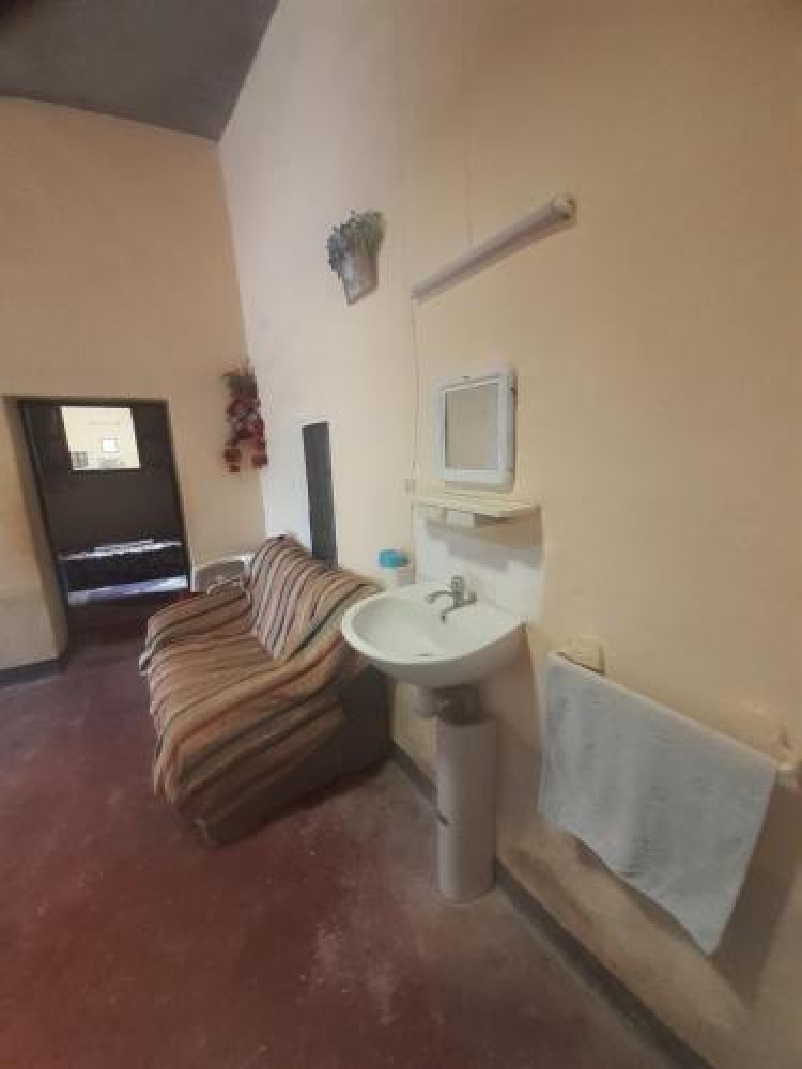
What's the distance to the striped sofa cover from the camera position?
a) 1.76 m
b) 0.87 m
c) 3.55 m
a) 1.76 m
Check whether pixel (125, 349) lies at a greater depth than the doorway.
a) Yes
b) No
b) No
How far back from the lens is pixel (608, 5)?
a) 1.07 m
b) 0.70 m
a) 1.07 m
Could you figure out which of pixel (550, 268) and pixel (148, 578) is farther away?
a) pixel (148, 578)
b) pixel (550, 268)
a) pixel (148, 578)
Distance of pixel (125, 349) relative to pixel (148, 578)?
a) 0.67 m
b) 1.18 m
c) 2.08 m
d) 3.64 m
c) 2.08 m
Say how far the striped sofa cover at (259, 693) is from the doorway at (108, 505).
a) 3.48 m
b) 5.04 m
a) 3.48 m
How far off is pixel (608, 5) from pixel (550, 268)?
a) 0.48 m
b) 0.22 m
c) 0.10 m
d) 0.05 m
a) 0.48 m
